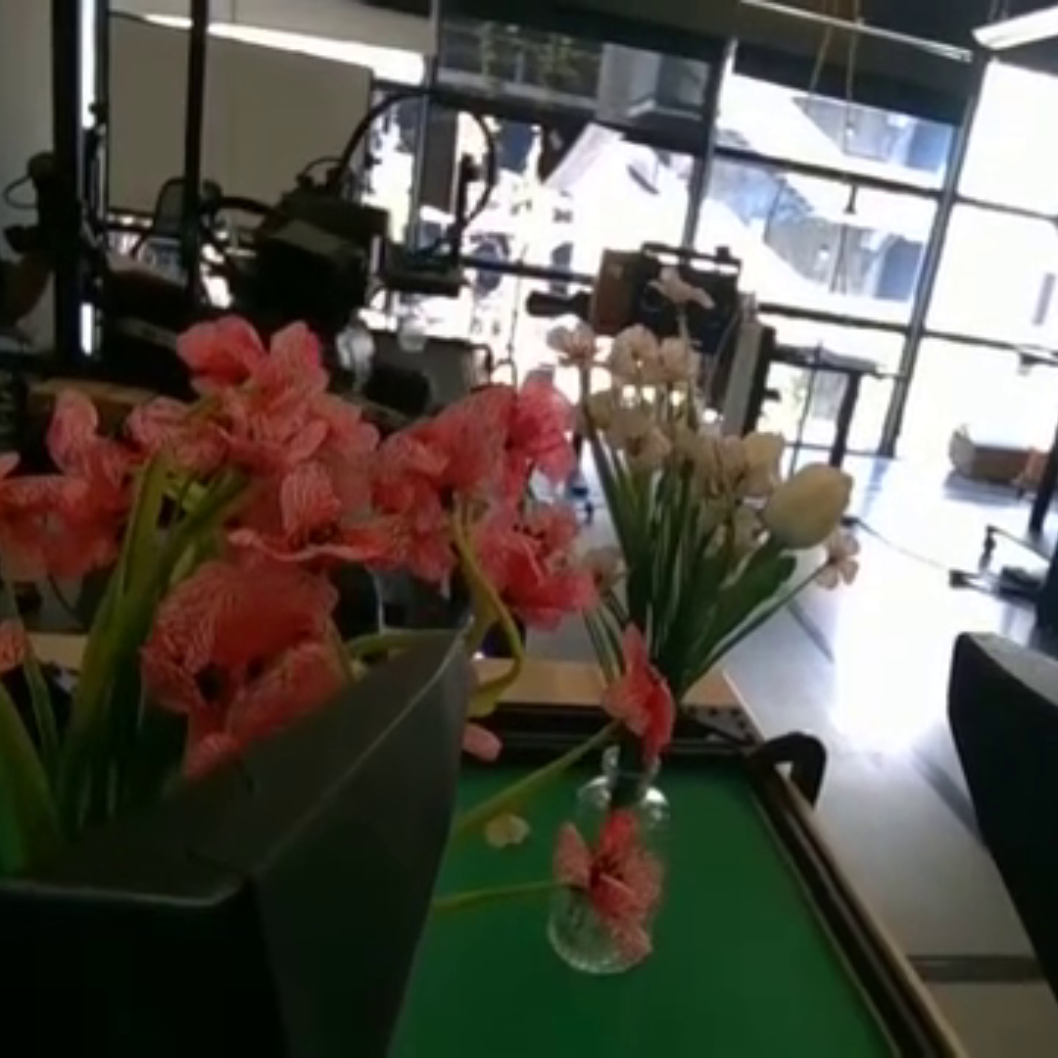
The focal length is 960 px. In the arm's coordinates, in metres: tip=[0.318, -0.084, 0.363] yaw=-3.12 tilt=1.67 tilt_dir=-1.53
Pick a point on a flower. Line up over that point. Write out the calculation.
Flower: pixel (806, 504)
Spot straight below the gripper: below the picture
Gap right in the picture ~ 0.078 m
Gap up in the picture ~ 0.338 m
Picture right, in the arm's axes = (cos(yaw), sin(yaw)) = (cos(-3.12), sin(-3.12)) = (-1.000, -0.022)
Picture up, in the arm's axes = (-sin(yaw), cos(yaw)) = (0.022, -1.000)
Move = gap right * picture right + gap up * picture up = 0.078 * (-1.000, -0.022) + 0.338 * (0.022, -1.000) = (-0.071, -0.340) m
New position = tip + move = (0.318, -0.084) + (-0.071, -0.340) = (0.247, -0.424) m
Distance to move = sqrt((-0.071)**2 + (-0.340)**2) = 0.347 m
Lined up before moving (within 0.02 m)? 0.347 >= 0.02, so no
